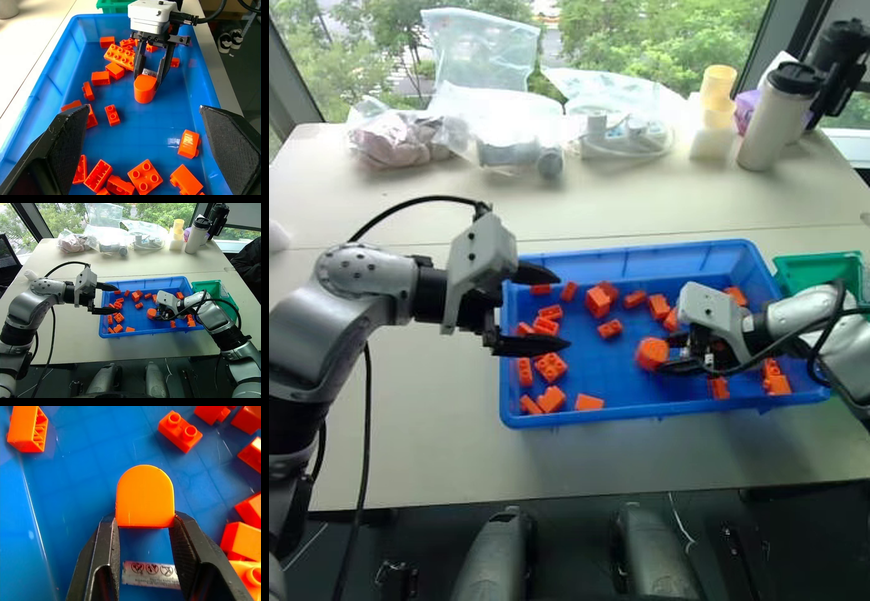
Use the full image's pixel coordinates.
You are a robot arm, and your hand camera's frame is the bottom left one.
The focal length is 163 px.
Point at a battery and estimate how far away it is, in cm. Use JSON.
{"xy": [151, 570], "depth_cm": 9.9}
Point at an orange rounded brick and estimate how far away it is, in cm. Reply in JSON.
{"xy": [144, 497], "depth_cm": 8.8}
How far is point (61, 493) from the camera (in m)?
0.119
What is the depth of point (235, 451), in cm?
12.2
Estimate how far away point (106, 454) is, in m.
0.126
